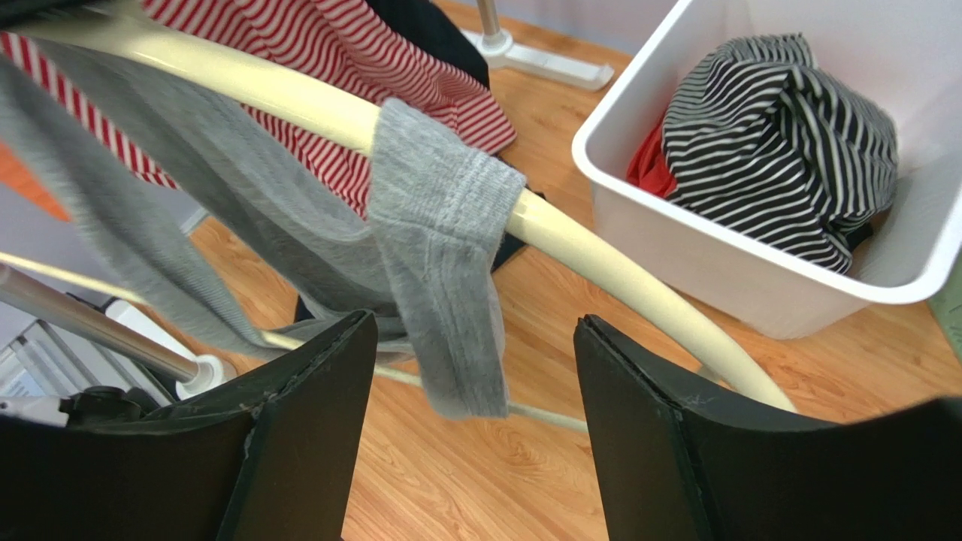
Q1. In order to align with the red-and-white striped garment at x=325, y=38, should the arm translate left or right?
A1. Left

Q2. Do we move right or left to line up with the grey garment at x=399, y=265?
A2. Left

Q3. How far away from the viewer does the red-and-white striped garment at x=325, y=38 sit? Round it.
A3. 17 inches

